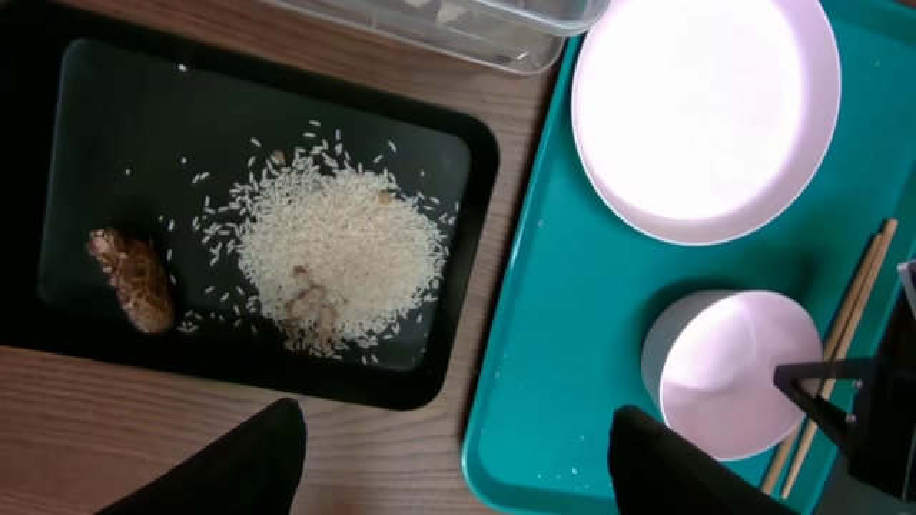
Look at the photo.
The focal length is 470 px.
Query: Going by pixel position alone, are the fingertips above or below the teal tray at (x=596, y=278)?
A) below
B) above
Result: A) below
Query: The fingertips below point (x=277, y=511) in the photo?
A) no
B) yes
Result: A) no
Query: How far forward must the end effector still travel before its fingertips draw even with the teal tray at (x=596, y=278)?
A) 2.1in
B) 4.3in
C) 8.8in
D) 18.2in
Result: C) 8.8in
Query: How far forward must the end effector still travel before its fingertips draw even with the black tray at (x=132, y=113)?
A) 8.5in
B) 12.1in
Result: A) 8.5in
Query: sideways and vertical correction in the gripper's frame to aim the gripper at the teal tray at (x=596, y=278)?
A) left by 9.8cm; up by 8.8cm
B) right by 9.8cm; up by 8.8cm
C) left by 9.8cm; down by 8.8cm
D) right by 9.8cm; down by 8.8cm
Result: D) right by 9.8cm; down by 8.8cm
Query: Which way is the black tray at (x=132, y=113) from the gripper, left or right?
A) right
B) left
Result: B) left
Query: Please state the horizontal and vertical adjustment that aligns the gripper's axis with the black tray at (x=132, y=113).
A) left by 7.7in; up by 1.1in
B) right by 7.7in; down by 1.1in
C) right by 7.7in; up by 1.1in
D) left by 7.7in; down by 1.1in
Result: A) left by 7.7in; up by 1.1in
